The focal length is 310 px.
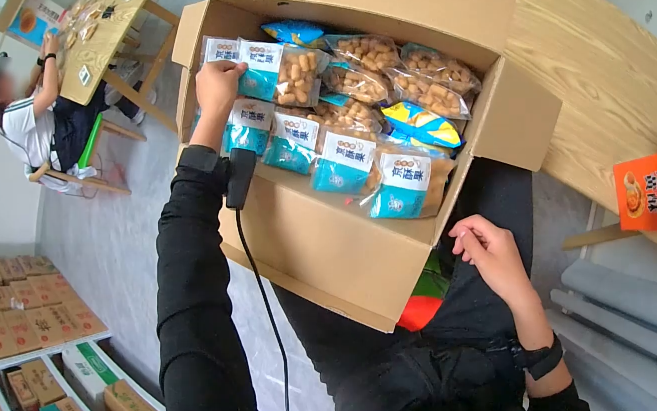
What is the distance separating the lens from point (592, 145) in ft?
1.404

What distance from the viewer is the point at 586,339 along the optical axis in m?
0.568

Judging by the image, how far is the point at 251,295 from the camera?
1277 millimetres

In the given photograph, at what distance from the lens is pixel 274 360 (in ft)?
4.200

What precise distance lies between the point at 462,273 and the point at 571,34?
1.914ft

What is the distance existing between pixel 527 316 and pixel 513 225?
0.511 feet

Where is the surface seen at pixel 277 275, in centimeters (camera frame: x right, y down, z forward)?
(-7.1, 9.4, 40.6)

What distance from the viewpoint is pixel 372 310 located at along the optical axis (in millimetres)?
373

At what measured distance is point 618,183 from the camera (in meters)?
0.391

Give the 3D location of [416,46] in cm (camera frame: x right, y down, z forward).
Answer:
(12.8, -24.8, 41.6)

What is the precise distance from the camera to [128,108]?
1568 millimetres

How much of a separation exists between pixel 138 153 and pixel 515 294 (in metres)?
1.948

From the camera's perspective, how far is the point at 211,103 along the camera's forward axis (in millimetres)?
329

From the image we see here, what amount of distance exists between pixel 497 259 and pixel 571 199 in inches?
42.19

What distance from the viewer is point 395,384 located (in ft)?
1.083

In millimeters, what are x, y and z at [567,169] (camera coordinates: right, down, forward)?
(447, -71, 447)
